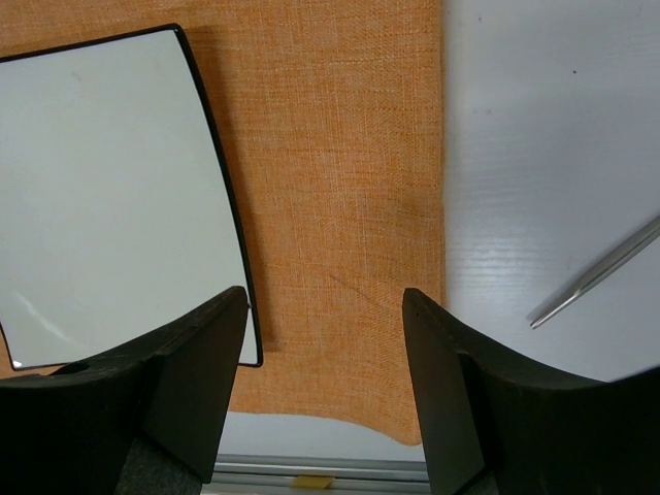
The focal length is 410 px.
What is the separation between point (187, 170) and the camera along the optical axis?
250 mm

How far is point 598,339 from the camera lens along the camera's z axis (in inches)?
10.54

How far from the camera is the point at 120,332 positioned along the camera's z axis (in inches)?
12.20

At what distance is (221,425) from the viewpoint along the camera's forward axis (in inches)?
4.66

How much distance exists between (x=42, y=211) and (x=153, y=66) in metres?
0.138

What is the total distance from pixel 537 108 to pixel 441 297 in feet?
0.404

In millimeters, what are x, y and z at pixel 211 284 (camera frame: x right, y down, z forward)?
(-88, 27, 278)

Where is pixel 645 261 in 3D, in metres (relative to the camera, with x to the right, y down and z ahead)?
(0.187, 0.010, 0.244)

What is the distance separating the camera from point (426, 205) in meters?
0.229

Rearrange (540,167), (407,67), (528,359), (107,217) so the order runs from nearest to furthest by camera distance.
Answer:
(528,359), (407,67), (540,167), (107,217)

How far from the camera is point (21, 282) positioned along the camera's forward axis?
1.010 feet

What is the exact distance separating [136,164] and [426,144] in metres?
0.180

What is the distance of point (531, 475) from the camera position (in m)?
0.057

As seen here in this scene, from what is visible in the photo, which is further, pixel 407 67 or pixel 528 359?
pixel 407 67

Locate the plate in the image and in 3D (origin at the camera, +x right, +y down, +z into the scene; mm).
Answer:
(103, 187), at (-156, -38, 266)

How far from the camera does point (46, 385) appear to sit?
0.057 m

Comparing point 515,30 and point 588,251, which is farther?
point 588,251

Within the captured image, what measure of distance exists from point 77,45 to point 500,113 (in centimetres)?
24.8
